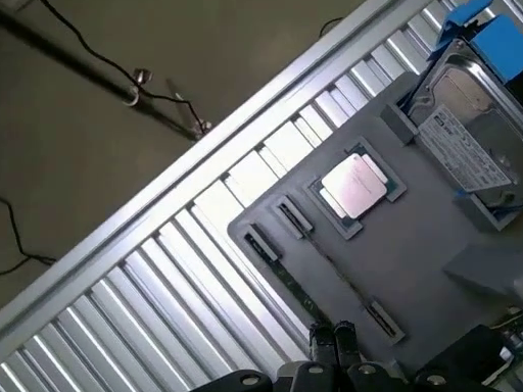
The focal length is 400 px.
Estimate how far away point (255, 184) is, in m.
0.345
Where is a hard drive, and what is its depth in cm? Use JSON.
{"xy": [490, 136], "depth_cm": 21.5}
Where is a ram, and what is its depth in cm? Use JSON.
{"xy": [293, 286], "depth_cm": 32.3}
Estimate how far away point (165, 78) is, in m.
1.220
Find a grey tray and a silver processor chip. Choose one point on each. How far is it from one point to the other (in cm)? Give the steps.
Grey tray: at (424, 232), depth ~ 32.8 cm
Silver processor chip: at (357, 186), depth ~ 31.9 cm
Gap in the image plane ~ 6.7 cm
Depth gap = 32.8 - 31.9 = 0.9 cm
Total distance = sqrt(gap in the image plane**2 + depth gap**2) = sqrt(6.7**2 + 0.9**2) = 6.8 cm
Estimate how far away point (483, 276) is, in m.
0.244
